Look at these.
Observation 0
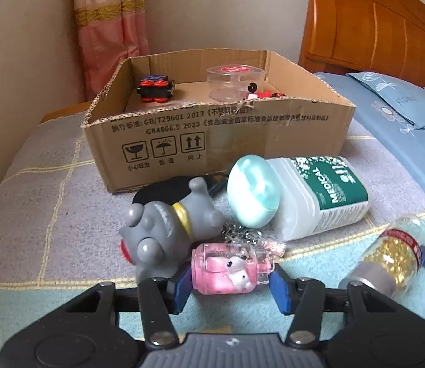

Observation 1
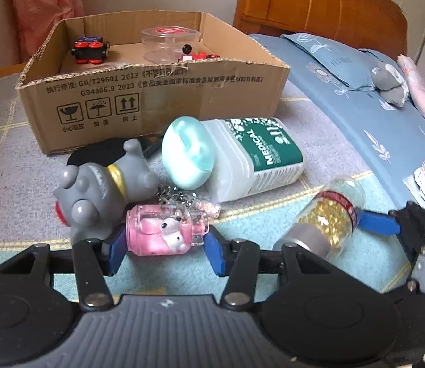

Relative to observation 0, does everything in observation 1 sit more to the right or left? left
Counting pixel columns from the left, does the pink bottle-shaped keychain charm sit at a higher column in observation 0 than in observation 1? yes
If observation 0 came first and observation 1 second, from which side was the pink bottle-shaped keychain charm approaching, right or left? right
